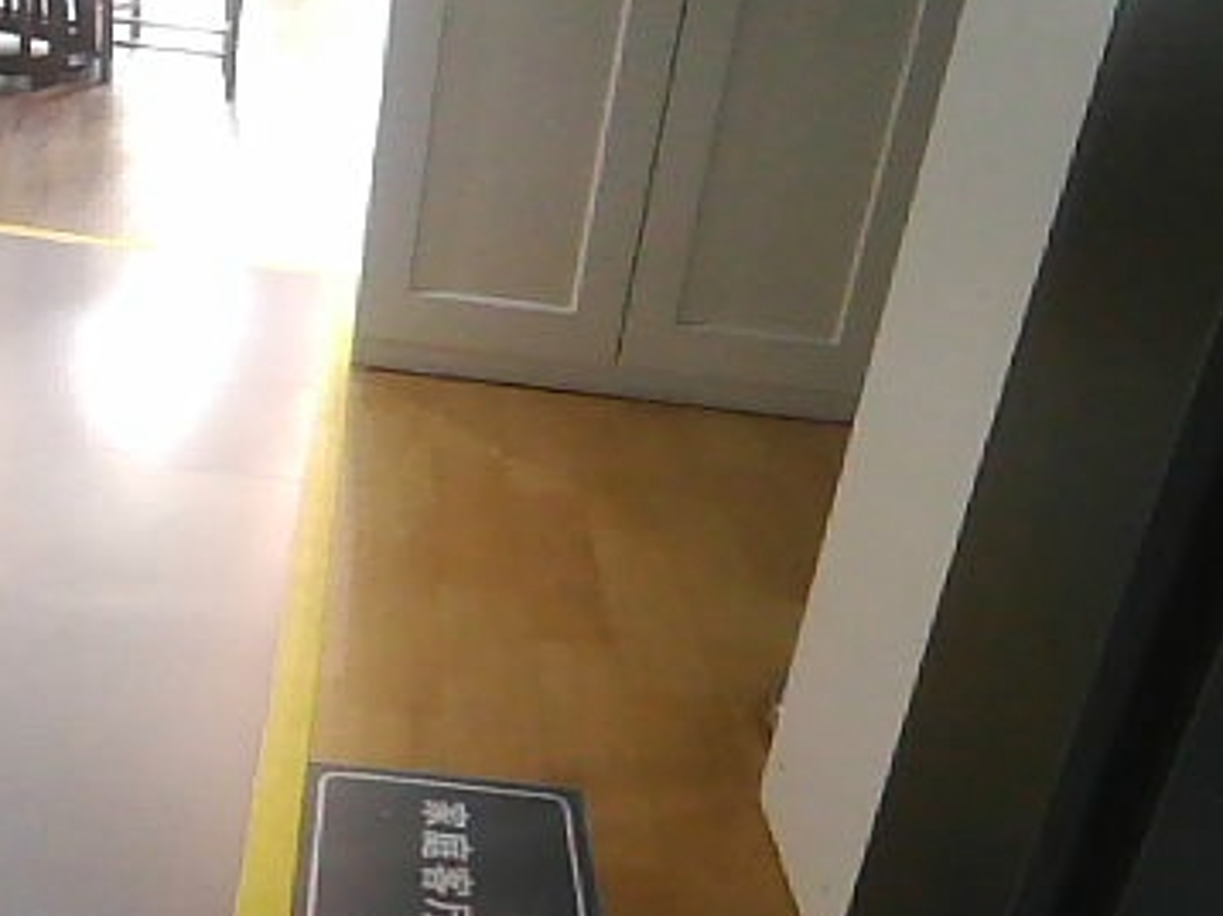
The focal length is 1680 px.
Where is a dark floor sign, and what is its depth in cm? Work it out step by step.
Pixel: (428, 856)
Opposite edges: (298, 902), (596, 902)
Span in pixels = 596 - 298 = 298 px
Real span ~ 29.9 cm
Depth = focal length * real span / span in pixels = 1680 * 29.9 / 298 = 168.6 cm
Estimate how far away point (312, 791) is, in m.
1.811
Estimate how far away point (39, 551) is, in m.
2.235
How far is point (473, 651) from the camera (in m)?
2.133
